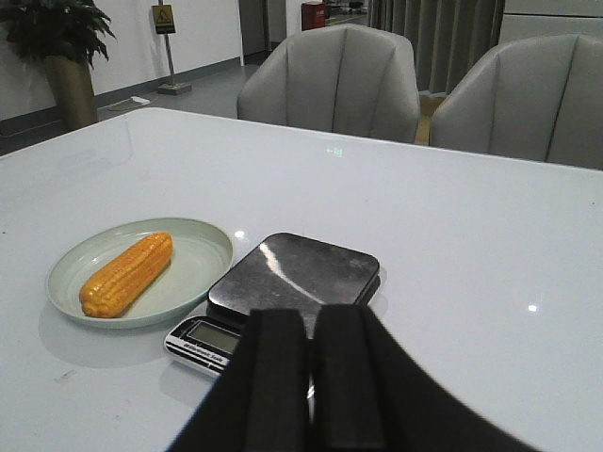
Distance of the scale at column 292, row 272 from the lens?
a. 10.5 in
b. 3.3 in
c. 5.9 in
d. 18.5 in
d. 18.5 in
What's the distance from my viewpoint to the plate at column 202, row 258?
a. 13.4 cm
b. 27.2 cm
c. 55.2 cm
c. 55.2 cm
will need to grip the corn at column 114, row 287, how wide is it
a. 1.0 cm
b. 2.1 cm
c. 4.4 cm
c. 4.4 cm
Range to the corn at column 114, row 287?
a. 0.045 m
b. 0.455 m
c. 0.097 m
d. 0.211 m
b. 0.455 m
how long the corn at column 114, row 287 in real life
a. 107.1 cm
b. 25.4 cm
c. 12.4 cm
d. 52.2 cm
c. 12.4 cm
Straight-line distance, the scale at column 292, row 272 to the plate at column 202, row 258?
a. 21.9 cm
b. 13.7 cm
b. 13.7 cm
